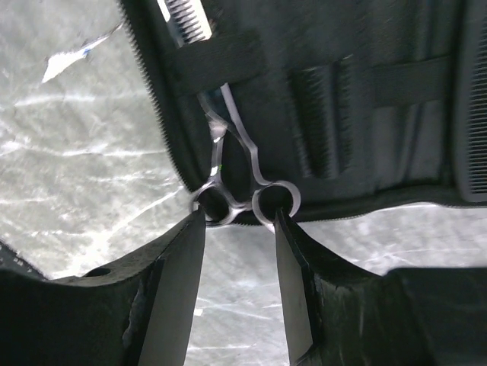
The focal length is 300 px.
[request] Is the black pouch at (361,95) sitting left or right of the fingertips?
[reply] right
[request] If the end effector travels 0.5 inches straight along where it's pointed, does it stop short of the black pouch at (361,95)? Answer yes or no.
[reply] Yes
